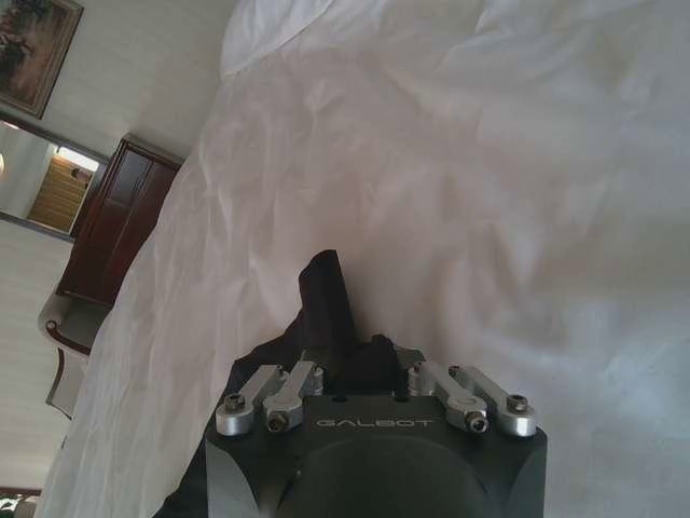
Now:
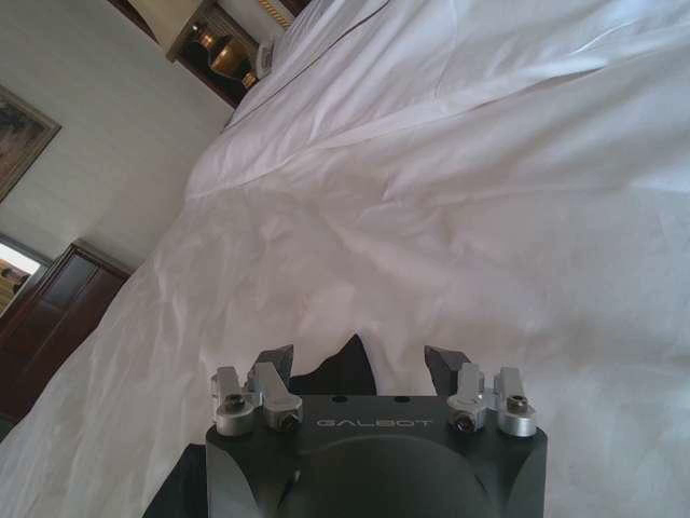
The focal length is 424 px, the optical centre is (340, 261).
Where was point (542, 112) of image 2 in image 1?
out of view
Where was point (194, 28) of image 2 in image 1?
out of view
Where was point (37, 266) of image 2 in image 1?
[96, 164]
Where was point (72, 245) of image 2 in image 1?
[123, 140]
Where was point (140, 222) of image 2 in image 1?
[184, 110]
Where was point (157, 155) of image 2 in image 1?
[188, 31]
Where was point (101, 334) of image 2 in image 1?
[160, 230]
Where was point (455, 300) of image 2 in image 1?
[635, 184]
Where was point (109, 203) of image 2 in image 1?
[149, 91]
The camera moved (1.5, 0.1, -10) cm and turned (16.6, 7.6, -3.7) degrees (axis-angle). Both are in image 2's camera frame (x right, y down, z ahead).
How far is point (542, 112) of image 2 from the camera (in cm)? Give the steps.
In image 1: out of view, so can't triangulate
Estimated depth ≈ 30.6 cm
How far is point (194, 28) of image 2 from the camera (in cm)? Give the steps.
In image 1: out of view, so can't triangulate
Estimated depth ≈ 216.5 cm
